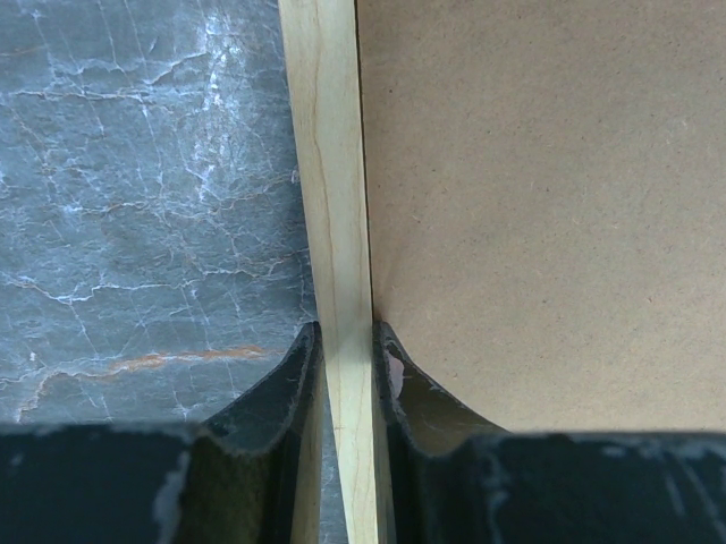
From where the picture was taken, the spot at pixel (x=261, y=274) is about 0.147 metres away.
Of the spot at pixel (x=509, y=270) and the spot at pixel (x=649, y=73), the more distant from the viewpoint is the spot at pixel (x=509, y=270).
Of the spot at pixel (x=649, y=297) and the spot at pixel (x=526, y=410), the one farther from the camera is the spot at pixel (x=526, y=410).
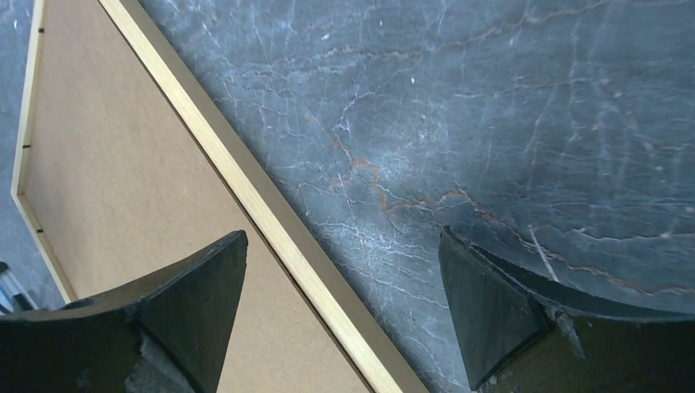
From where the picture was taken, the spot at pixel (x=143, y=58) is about 0.228 metres away.
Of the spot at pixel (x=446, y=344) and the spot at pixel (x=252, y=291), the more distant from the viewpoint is the spot at pixel (x=252, y=291).
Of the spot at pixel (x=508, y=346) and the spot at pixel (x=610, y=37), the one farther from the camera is the spot at pixel (x=610, y=37).
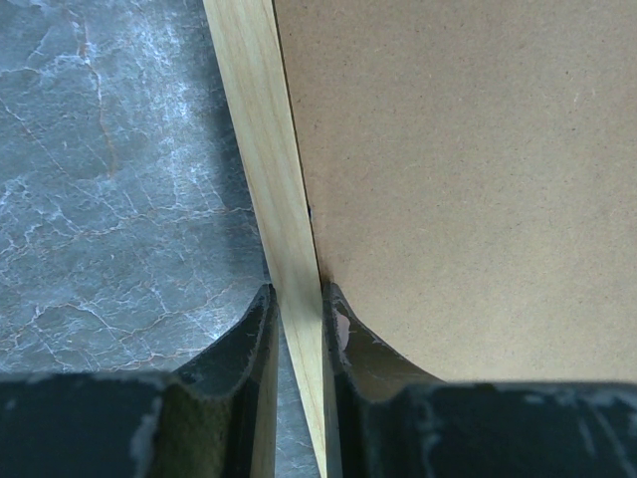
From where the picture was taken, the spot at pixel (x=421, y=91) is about 0.120 metres away.
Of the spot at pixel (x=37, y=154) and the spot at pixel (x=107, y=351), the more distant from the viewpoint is the spot at pixel (x=107, y=351).
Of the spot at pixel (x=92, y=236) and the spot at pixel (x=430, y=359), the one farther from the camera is the spot at pixel (x=430, y=359).
